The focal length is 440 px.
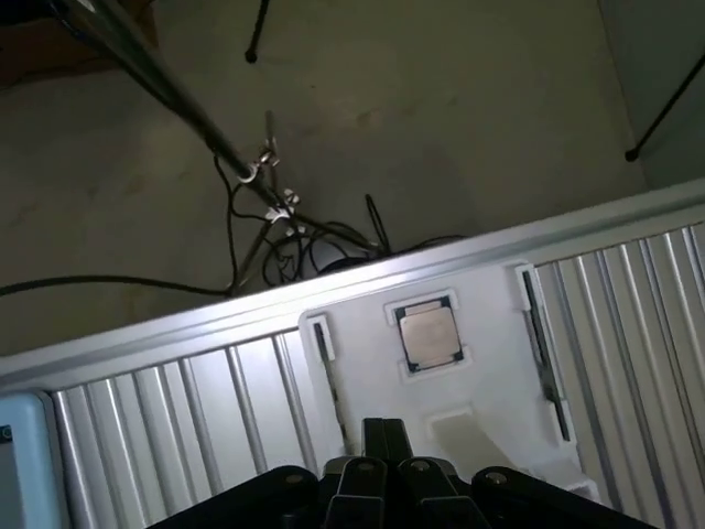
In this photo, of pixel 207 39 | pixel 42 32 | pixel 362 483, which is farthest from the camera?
pixel 207 39

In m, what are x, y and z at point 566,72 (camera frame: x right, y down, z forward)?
(0.642, -0.589, 1.280)

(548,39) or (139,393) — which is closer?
(139,393)

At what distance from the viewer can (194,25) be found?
4.108 feet

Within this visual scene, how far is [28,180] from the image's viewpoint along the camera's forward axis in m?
1.220

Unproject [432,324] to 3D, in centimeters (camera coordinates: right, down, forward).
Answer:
(6.3, 4.3, 34.1)

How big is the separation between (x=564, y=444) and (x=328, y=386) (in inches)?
7.39

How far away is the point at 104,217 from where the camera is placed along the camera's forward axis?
1.216m

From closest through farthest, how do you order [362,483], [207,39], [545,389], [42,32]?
[362,483] < [545,389] < [42,32] < [207,39]

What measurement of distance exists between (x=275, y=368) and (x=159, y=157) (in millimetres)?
1080

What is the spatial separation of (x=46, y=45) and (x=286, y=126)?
64.9cm

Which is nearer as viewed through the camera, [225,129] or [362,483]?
[362,483]

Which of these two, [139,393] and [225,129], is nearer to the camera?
[139,393]

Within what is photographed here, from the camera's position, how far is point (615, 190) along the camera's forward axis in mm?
1252

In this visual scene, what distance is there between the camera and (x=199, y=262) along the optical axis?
47.60 inches

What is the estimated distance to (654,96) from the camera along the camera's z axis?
1164mm

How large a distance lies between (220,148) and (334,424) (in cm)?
26.7

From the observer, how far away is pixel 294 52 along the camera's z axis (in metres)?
1.257

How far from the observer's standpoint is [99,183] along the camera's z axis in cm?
122.4

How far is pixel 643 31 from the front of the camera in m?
1.157

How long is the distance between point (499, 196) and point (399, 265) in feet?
3.216

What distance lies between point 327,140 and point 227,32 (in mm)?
436

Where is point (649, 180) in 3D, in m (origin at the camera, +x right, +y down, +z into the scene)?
(0.861, -0.259, 1.241)
